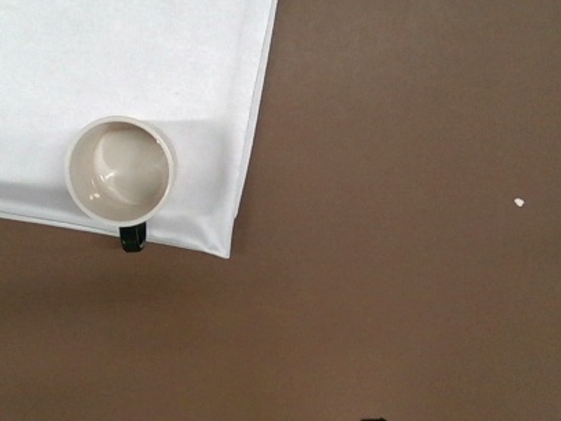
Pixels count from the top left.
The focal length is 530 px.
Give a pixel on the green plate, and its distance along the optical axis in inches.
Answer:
I can't find the green plate in this picture.
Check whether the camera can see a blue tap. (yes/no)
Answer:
no
